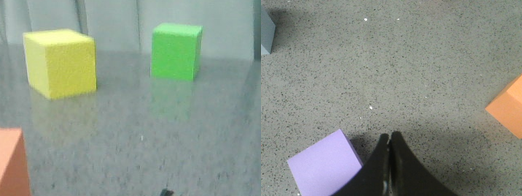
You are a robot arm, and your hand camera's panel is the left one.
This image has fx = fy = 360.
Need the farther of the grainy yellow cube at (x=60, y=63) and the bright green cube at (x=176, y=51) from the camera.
The bright green cube

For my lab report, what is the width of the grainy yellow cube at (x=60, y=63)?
About 3.2 inches

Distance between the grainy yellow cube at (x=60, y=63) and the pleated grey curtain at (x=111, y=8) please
About 9.3 inches

